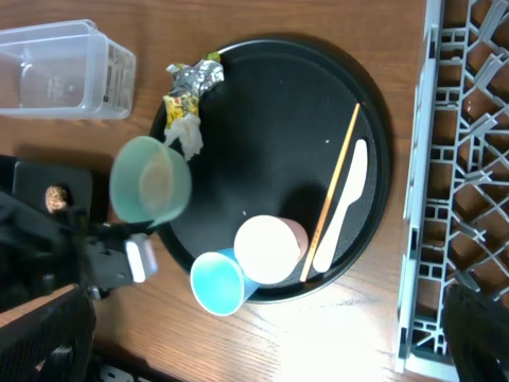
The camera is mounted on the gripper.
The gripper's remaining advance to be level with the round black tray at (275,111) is forty-one centimetres.
